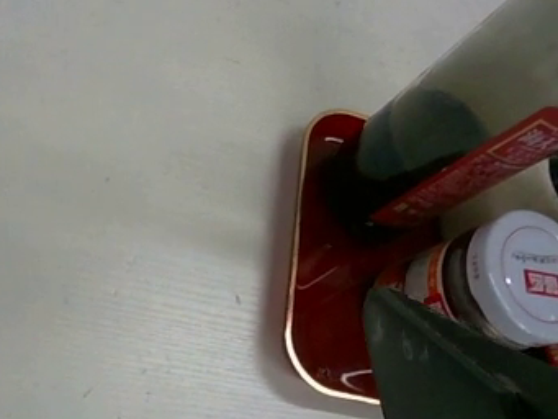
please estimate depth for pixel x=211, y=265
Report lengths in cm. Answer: 33.9
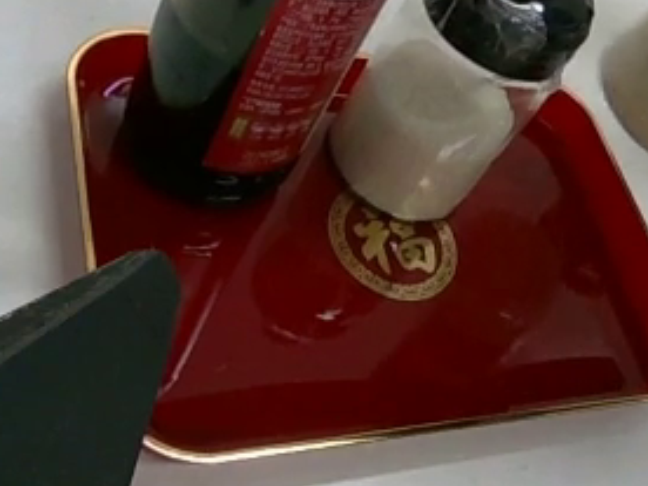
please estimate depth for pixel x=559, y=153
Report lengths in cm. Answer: 42.4
